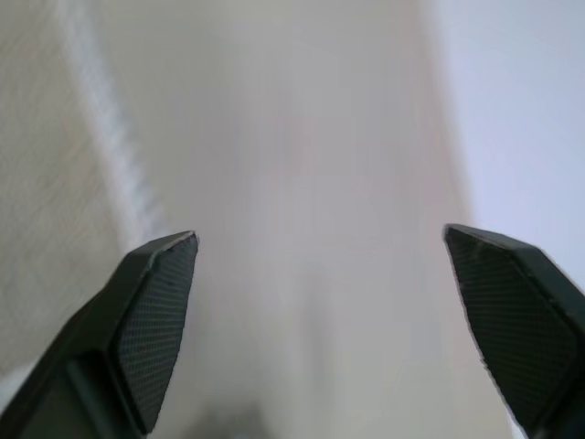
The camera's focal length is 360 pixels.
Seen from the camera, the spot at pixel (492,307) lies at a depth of 7.9cm.
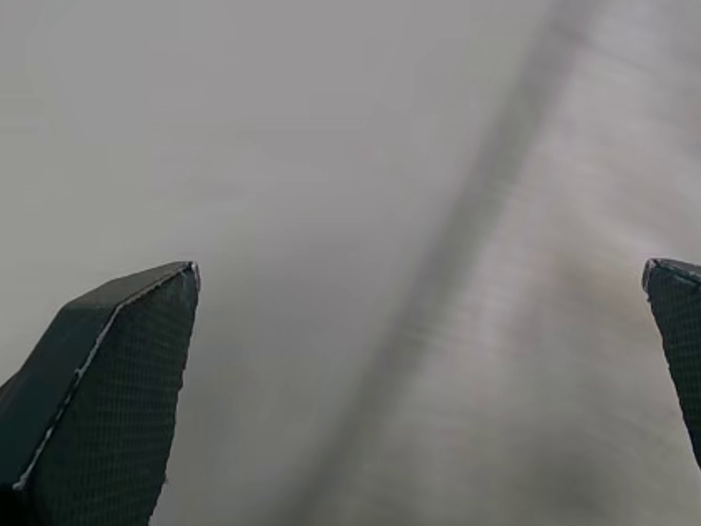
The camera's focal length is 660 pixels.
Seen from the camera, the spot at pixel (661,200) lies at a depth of 16.7cm.
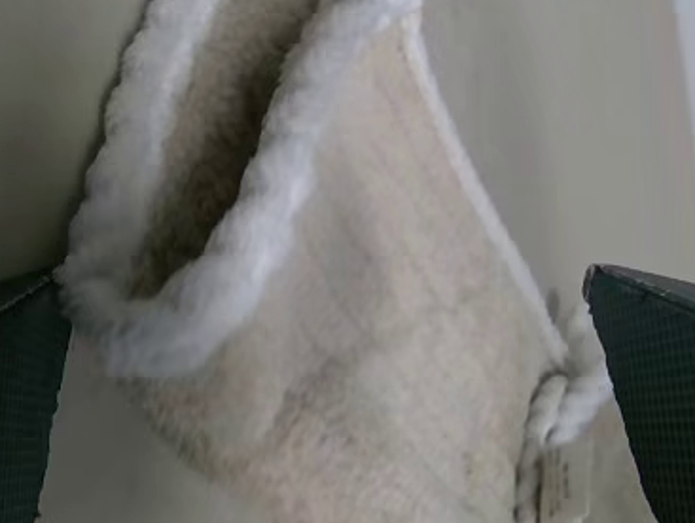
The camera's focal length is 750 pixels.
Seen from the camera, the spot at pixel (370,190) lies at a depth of 16.0cm.
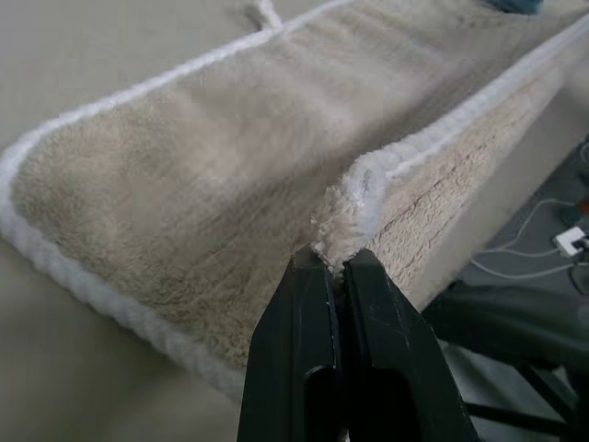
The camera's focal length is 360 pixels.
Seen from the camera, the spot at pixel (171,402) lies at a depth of 11.8cm.
